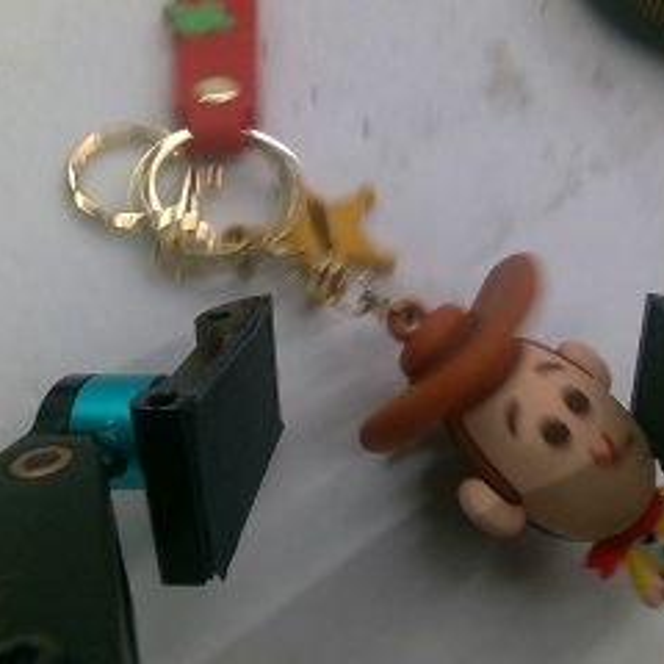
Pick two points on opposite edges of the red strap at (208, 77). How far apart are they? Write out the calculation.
Physical size ~ 1.6 cm
Endpoints: (175, 77), (255, 77)
Size in the image = 255 - 175 = 80 px
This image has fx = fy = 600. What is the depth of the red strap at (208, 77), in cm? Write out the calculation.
Distance from the camera = focal length * physical size / size in the image = 600 * 1.6 / 80 = 12.0 cm
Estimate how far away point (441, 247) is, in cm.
13.1
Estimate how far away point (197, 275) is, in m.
0.114
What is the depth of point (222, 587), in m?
0.095
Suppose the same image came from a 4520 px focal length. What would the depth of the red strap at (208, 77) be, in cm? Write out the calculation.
Distance from the camera = focal length * physical size / size in the image = 4520 * 1.6 / 80 = 90.4 cm
